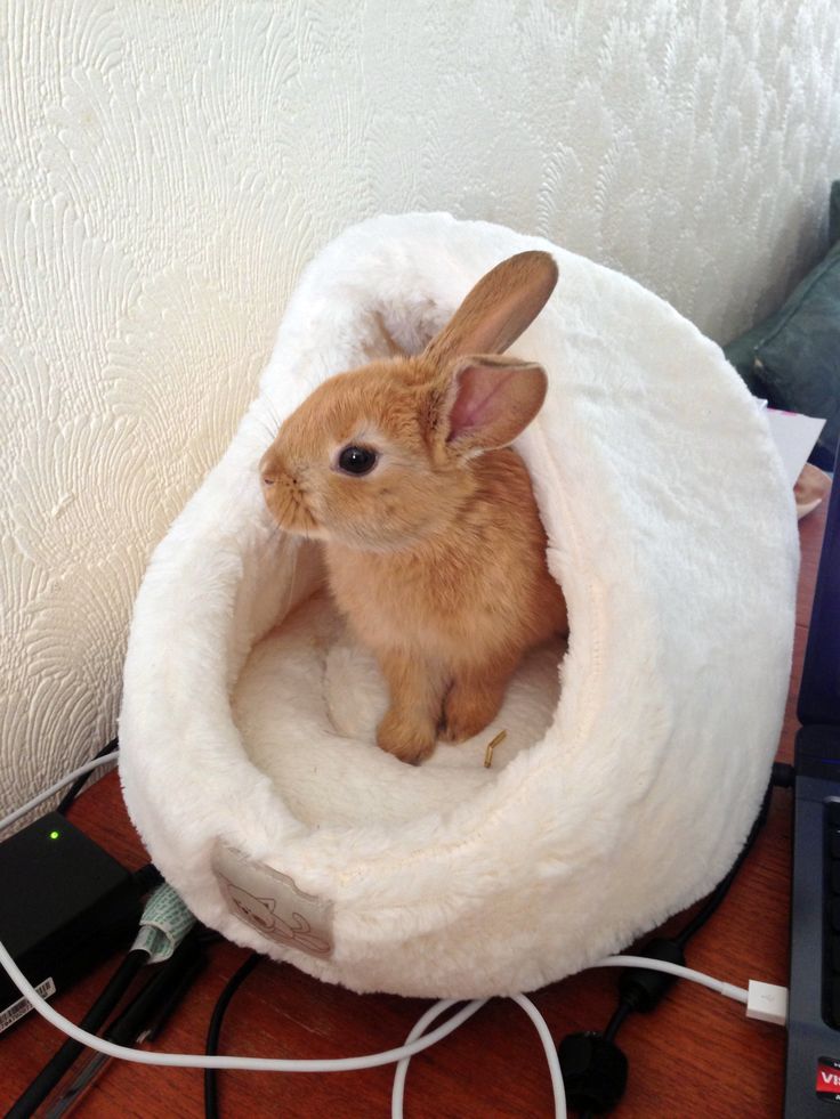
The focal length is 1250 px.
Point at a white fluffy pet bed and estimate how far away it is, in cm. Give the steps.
Location: (576, 734)
Edge pixels: (291, 962), (679, 317)
Size in the image = √((679 − 291)² + (962 − 317)²) = 753 px
Real size ≈ 36.4 cm
Depth = focal length × real size / size in the image = 1250 × 36.4 / 753 = 60.4 cm
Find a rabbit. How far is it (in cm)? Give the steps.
Location: (433, 511)
Edge pixels: (419, 762), (492, 269)
Size in the image = √((492 − 419)² + (762 − 269)²) = 498 px
Real size ≈ 25.1 cm
Depth = focal length × real size / size in the image = 1250 × 25.1 / 498 = 63.0 cm
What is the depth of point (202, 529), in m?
0.651
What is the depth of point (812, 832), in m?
0.627
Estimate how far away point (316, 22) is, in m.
0.713
